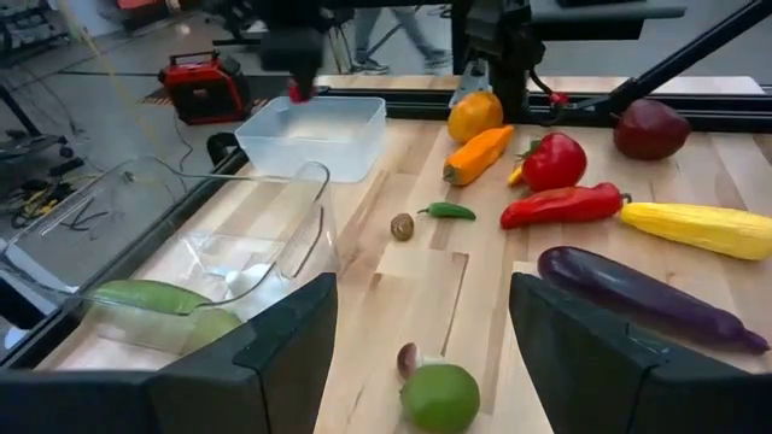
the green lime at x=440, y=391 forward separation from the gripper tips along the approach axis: 11 centimetres
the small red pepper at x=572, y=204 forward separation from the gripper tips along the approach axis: 28 centimetres
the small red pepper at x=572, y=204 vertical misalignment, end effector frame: 6 centimetres down
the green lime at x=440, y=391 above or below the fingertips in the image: below
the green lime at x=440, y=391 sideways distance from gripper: 2 centimetres right
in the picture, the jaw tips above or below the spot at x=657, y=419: above
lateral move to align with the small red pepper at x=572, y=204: 17 centimetres right
